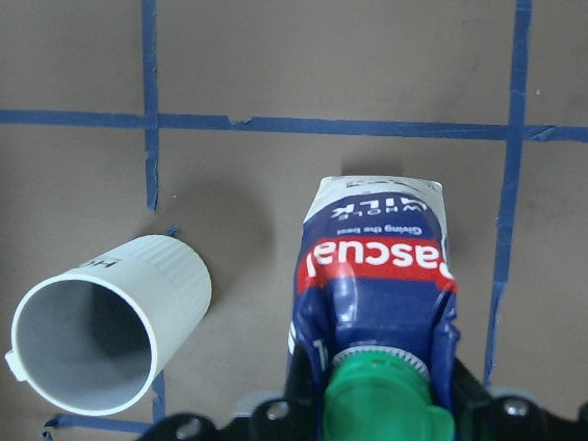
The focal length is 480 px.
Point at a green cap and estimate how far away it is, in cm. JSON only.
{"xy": [378, 399], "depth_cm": 12.5}
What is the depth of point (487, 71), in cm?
30.4
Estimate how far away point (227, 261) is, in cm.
34.2
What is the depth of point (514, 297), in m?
0.327
